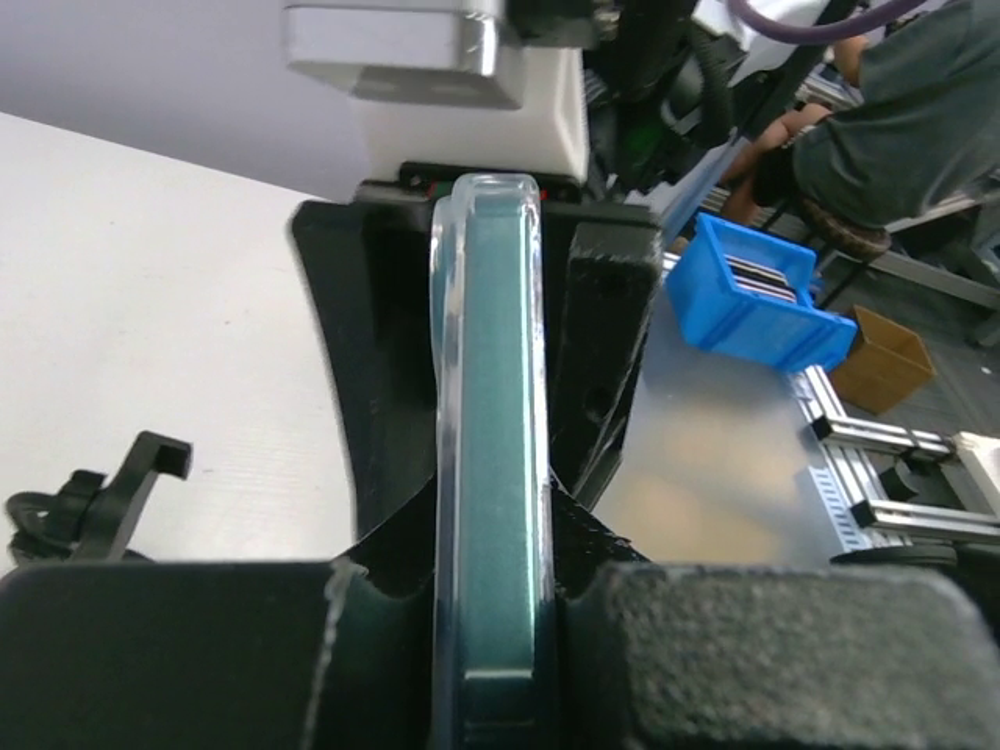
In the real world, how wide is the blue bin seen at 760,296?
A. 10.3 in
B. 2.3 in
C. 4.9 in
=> A
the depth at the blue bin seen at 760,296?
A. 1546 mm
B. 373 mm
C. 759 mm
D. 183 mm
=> C
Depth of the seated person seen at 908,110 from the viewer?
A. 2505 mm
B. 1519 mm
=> B
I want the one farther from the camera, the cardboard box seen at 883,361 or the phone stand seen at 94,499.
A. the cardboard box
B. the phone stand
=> A
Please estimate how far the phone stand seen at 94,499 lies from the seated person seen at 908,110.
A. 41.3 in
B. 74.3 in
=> B
